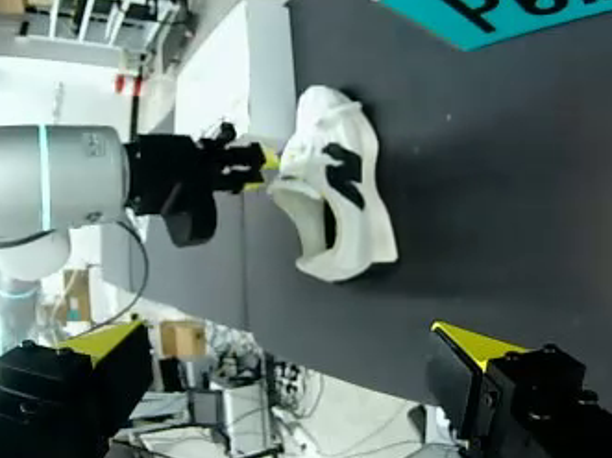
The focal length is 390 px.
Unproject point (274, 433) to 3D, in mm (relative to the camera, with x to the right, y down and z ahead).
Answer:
(-174, 1217, 2096)

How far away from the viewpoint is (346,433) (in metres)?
1.685

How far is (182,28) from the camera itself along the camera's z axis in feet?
11.023

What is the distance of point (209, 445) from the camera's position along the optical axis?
7.676ft

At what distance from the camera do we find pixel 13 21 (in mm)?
3653

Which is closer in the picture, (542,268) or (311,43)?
(542,268)

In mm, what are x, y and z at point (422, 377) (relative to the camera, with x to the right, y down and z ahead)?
(149, 192, 461)

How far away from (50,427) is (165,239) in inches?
51.29

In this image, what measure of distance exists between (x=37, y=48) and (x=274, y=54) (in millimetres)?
5192

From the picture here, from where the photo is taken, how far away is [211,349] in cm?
263.9

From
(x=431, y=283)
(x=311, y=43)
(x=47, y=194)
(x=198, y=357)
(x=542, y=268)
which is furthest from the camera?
(x=198, y=357)

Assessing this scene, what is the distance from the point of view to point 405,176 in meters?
0.484

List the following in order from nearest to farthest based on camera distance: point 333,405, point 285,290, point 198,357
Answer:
point 285,290, point 333,405, point 198,357

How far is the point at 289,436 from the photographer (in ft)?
6.665

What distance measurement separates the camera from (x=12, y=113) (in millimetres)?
3801

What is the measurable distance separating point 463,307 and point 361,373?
205 millimetres

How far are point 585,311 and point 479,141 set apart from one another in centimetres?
21.6

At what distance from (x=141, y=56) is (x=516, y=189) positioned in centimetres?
553.3

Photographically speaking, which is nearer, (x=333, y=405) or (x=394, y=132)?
(x=394, y=132)

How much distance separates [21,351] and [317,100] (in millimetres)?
503

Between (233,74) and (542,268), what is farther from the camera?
(233,74)

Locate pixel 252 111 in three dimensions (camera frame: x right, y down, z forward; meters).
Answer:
(-0.088, -0.192, 0.618)

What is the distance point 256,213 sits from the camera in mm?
785
